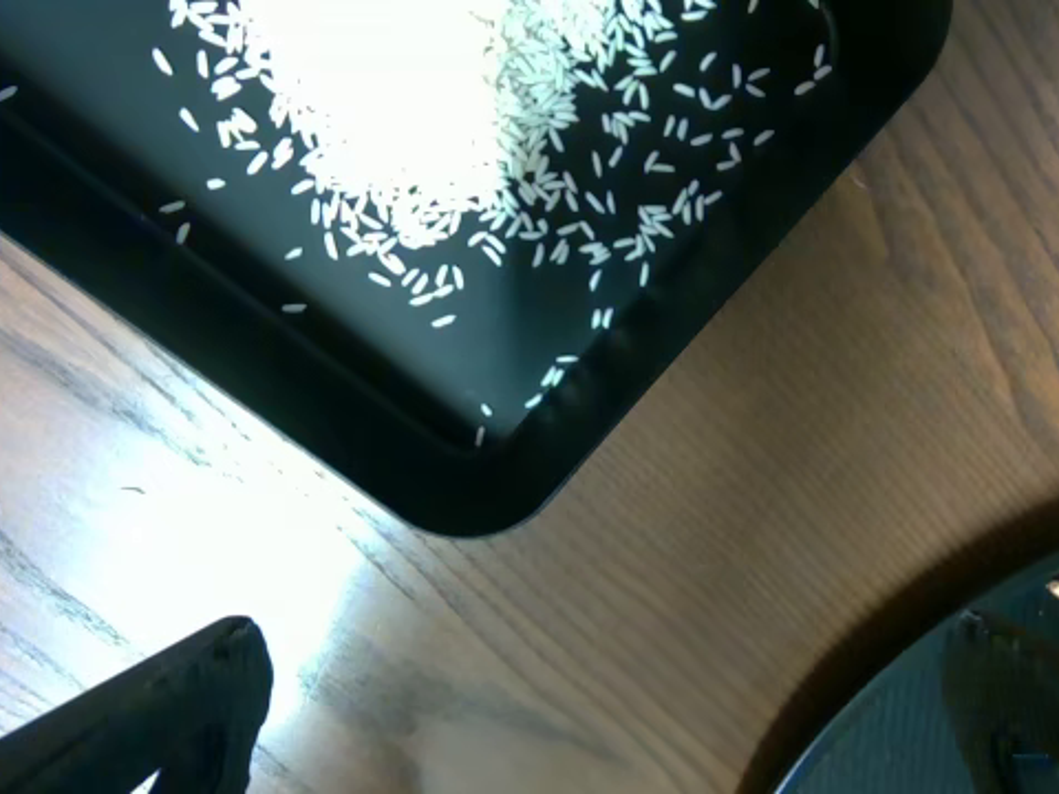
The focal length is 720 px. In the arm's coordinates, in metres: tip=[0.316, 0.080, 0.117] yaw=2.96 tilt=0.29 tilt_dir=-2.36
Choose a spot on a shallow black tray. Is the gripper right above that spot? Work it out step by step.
Shallow black tray: pixel (369, 387)
Spot straight below the gripper: (539, 435)
Error right in the picture ≈ -0.047 m
Error up in the picture ≈ 0.012 m
Picture right, in the arm's axes = (cos(yaw), sin(yaw)) = (cos(2.96), sin(2.96)) = (-0.984, 0.181)
Picture up, in the arm's axes = (-sin(yaw), cos(yaw)) = (-0.181, -0.984)
Move = error right × picture right + error up × picture up = -0.047 × (-0.984, 0.181) + 0.012 × (-0.181, -0.984) = (0.044, -0.020) m
Target = tip + move = (0.316, 0.080) + (0.044, -0.020) = (0.360, 0.060) m
Distance to move = √(0.044² + (-0.020)²) = 0.048 m
Lined up (within 0.02 m)? 0.048 ≥ 0.02, so no
